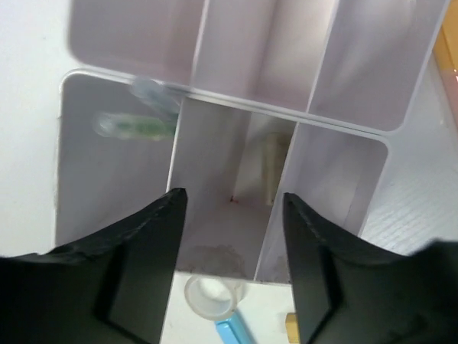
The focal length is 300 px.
The off-center distance of the small white tape roll from the gripper centerline is 2.5 cm to the left.
The off-center distance of the orange-capped pink highlighter from the gripper centerline is 13.7 cm to the right.
The off-center distance of the organiser seen at (300, 35) from the gripper centerline is 4.6 cm to the right.
Measured along the approach axis, the fingertips are short of the organiser seen at (300, 35) by 13.0 cm.
The orange-capped pink highlighter lies ahead of the gripper tips, along the gripper axis, by 9.1 cm.
The distance from the camera to the small white tape roll is 28.4 cm.
